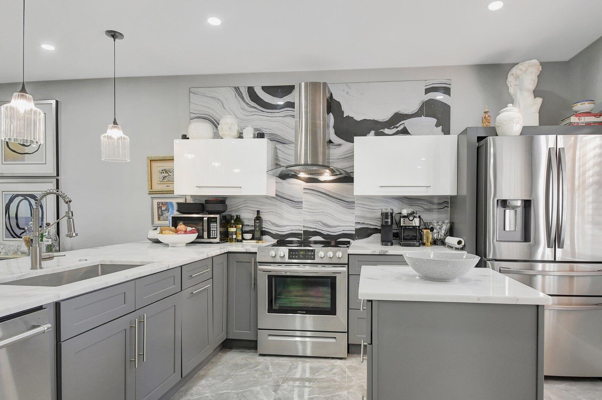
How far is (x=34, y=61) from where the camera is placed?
3592 mm

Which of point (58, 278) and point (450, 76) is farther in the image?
point (450, 76)

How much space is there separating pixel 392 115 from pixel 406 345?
2700mm

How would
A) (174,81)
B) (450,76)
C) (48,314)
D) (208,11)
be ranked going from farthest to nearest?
1. (174,81)
2. (450,76)
3. (208,11)
4. (48,314)

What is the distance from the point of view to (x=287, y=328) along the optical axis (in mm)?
2967

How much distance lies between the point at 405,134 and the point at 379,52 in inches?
32.9

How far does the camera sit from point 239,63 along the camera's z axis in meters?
3.50

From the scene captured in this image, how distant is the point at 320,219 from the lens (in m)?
3.60

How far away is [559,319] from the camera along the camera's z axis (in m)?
2.33

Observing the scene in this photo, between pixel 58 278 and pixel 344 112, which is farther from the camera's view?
pixel 344 112

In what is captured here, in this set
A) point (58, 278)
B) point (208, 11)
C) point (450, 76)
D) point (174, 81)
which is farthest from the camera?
point (174, 81)

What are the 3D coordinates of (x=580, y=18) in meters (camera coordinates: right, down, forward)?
(2.10, -1.37, 2.39)

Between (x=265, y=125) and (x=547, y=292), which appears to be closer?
(x=547, y=292)

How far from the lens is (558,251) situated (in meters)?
2.35

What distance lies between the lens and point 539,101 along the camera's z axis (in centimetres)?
287

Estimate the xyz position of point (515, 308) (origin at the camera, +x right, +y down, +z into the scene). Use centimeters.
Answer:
(84, 43, 122)

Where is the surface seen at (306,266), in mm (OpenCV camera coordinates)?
(62, 595, 2961)

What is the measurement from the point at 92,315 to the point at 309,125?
7.63 ft

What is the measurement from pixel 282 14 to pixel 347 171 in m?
1.56

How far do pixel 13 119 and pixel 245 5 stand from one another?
62.1 inches

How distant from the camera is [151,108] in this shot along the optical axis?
156 inches

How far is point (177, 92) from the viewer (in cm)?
394

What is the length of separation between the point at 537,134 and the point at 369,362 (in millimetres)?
2457
